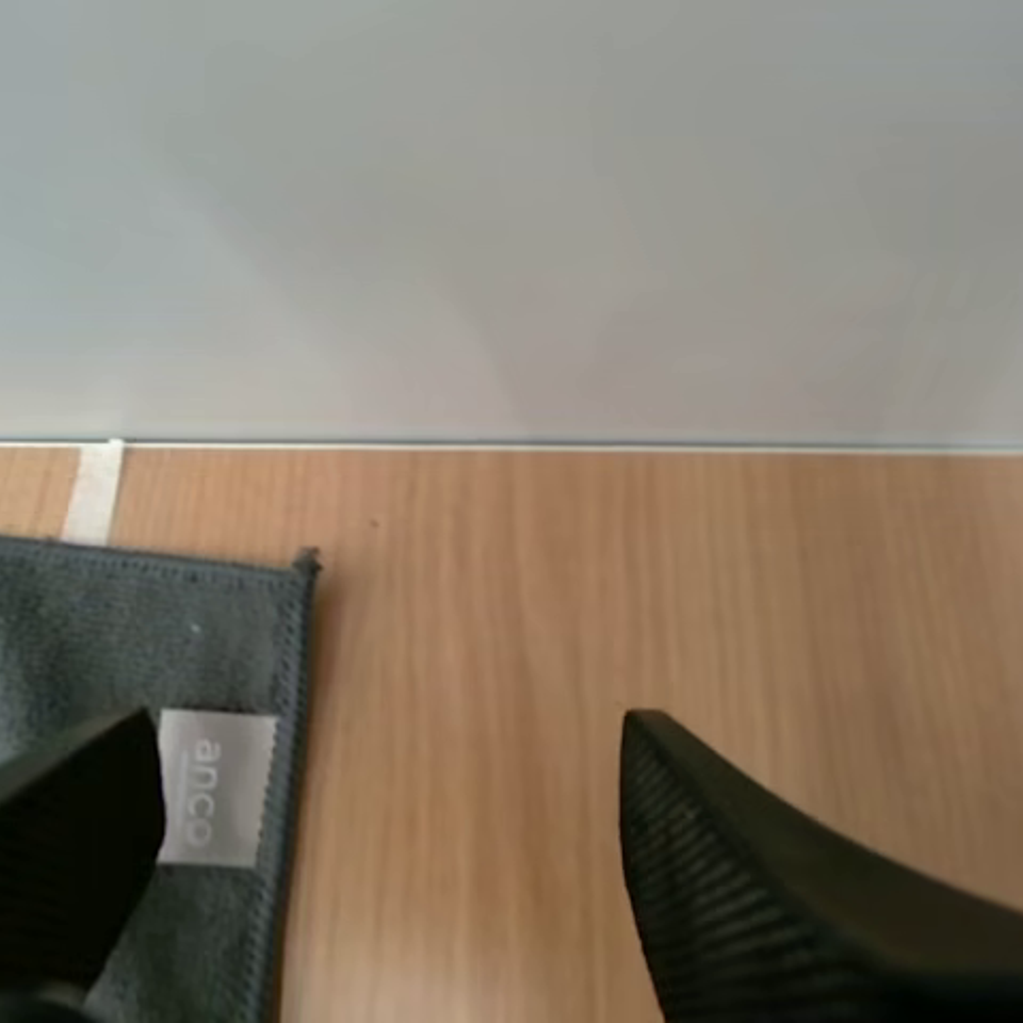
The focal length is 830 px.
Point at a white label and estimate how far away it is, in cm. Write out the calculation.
Location: (212, 785)
Opposite edges: (211, 867), (219, 713)
Apparent size = √((219 − 211)² + (867 − 713)²) = 154 px
Real size ≈ 3.2 cm
Distance from the camera = focal length × real size / apparent size = 830 × 3.2 / 154 = 17.2 cm
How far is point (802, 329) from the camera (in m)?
0.147
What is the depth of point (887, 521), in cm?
18.4
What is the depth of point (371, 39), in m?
0.095
